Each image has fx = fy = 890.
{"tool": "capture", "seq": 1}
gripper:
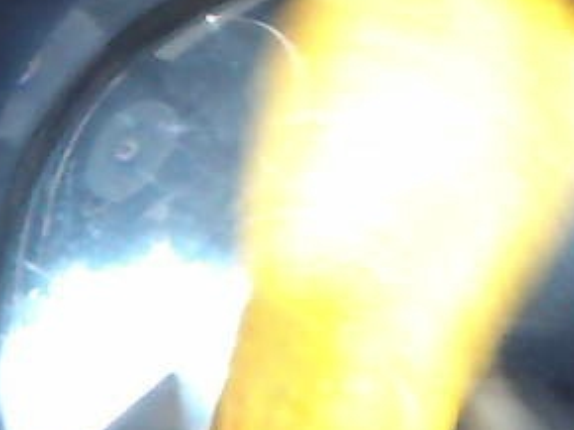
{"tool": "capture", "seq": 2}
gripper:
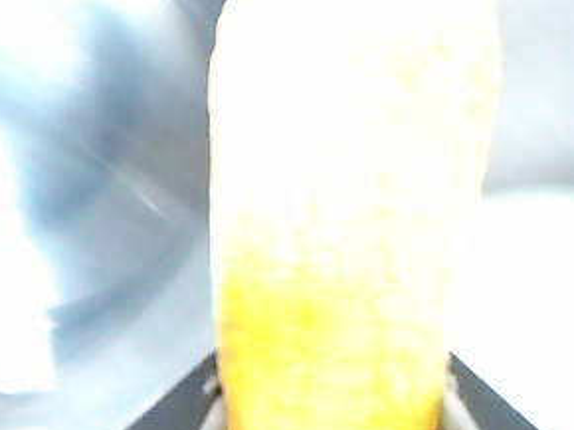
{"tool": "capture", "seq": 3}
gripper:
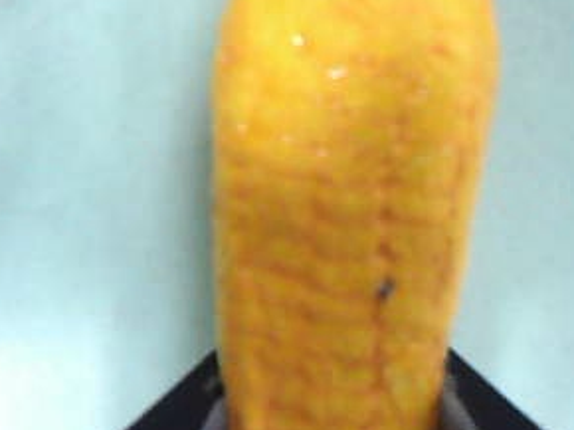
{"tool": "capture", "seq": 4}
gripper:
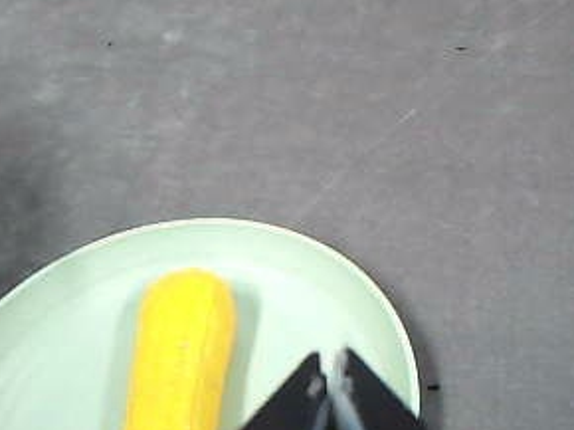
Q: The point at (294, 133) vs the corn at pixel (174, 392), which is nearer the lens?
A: the corn at pixel (174, 392)
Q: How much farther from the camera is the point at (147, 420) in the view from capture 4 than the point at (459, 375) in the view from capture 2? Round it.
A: 9 in
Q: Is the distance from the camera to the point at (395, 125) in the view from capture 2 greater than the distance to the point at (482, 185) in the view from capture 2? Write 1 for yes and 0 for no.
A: 0
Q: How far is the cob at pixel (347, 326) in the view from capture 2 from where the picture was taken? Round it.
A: 4 in
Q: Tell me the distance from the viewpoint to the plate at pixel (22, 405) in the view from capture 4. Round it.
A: 15 in
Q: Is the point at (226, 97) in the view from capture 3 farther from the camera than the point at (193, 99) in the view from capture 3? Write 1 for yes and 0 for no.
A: 0
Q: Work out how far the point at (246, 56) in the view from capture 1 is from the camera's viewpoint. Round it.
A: 7 in
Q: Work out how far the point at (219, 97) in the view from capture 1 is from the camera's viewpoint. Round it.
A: 7 in
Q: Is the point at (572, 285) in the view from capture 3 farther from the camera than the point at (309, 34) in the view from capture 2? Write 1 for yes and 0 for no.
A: 1
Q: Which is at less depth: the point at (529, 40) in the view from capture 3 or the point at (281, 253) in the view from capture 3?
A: the point at (281, 253) in the view from capture 3
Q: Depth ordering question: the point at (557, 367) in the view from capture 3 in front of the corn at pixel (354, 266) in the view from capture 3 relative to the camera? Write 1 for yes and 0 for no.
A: 0
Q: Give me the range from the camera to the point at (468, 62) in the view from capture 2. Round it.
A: 4 in
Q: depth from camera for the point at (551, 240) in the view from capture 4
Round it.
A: 17 in
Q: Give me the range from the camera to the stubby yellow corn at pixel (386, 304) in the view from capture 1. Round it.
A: 5 in
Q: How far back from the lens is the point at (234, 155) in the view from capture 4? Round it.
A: 20 in
